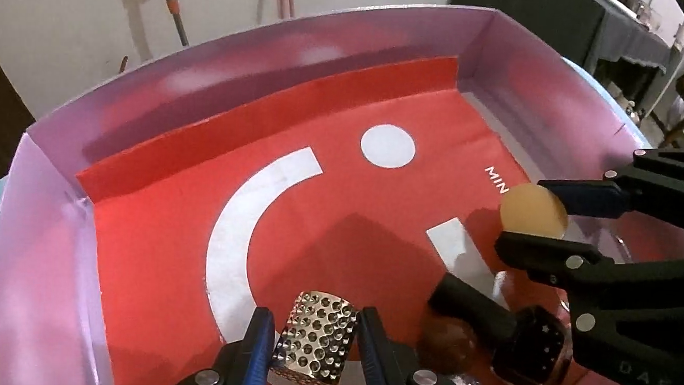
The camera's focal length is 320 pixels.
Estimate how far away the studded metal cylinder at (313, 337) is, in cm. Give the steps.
Actual size ~ 2.3 cm
Edge pixels: (285, 328), (349, 350)
Size in the image = sqrt((349 - 285)**2 + (350 - 328)**2) = 68 px
Depth = focal length * actual size / size in the image = 320 * 2.3 / 68 = 10.8 cm
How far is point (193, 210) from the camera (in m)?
0.161
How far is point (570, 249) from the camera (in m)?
0.092
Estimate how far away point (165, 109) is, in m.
0.148
